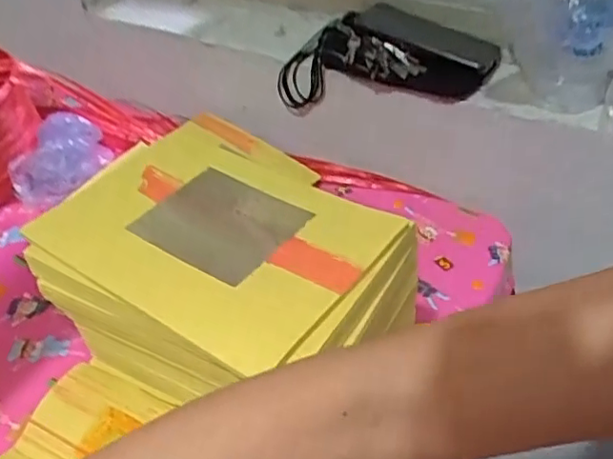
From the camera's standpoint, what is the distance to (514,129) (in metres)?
0.69

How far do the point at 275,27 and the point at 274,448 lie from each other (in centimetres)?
77.3

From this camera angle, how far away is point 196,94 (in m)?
1.05

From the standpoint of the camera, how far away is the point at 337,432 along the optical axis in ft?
0.90

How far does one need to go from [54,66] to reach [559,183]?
941 millimetres

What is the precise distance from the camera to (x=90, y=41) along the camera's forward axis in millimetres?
1070

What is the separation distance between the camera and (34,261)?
435mm

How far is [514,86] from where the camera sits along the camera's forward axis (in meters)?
0.77

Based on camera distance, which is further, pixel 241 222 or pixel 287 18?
pixel 287 18

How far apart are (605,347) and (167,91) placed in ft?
3.20

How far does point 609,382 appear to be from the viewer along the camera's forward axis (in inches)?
9.10

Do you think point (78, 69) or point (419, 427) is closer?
point (419, 427)

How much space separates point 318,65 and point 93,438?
0.56m

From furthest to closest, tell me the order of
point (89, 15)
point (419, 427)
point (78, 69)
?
point (78, 69) > point (89, 15) > point (419, 427)

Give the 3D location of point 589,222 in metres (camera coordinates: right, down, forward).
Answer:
(0.353, -0.009, 0.775)

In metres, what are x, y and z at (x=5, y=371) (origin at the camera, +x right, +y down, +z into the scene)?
(-0.294, 0.139, 0.589)

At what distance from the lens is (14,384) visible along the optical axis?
579mm

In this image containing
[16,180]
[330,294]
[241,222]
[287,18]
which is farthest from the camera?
[287,18]

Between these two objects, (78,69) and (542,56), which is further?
(78,69)

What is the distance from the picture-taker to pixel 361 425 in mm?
272

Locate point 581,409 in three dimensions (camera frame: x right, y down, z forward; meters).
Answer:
(0.108, 0.071, 0.244)

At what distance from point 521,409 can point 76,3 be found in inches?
39.27

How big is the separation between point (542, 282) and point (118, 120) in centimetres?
64.7
